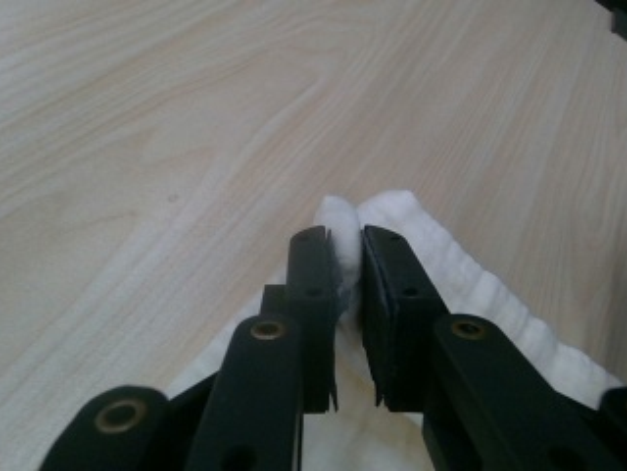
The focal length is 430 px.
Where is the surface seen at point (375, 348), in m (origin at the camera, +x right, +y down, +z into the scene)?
(0.013, 0.023, 0.088)

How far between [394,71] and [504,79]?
0.278 ft

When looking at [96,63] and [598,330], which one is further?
[598,330]

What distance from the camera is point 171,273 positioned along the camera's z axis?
0.14m

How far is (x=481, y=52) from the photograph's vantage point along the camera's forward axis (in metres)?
0.28

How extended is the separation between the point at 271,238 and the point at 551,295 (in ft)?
0.43

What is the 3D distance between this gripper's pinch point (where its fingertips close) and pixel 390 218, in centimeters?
4.4

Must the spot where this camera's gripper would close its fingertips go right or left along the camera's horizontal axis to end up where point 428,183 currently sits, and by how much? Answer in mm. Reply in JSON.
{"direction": "right", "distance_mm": 47}

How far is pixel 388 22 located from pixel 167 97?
15.2 cm

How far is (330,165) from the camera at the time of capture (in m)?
0.18

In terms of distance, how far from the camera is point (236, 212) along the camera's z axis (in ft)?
0.52

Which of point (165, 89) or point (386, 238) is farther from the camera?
point (165, 89)

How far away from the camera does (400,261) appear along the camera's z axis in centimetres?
9.2

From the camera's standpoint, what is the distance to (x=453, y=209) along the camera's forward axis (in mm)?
198

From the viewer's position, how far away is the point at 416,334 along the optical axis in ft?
0.25

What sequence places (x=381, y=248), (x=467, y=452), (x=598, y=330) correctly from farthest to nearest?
(x=598, y=330) > (x=381, y=248) > (x=467, y=452)

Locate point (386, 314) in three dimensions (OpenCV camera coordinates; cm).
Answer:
(1.4, 1.5, 7.9)

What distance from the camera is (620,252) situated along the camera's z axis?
0.742ft

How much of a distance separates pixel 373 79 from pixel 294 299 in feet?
0.58

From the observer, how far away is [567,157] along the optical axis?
252 millimetres

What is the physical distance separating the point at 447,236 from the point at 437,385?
0.313 ft

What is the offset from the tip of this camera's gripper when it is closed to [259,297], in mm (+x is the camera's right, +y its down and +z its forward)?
(-25, 13, 30)

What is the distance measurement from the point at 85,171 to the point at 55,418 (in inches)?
3.13

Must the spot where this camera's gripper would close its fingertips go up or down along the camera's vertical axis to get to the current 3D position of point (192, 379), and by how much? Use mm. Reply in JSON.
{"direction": "down", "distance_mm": 35}

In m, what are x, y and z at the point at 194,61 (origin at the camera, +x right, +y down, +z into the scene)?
(-0.053, -0.077, 0.187)

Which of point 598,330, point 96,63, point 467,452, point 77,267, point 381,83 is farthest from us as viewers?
point 381,83

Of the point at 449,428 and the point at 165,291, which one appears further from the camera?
the point at 165,291
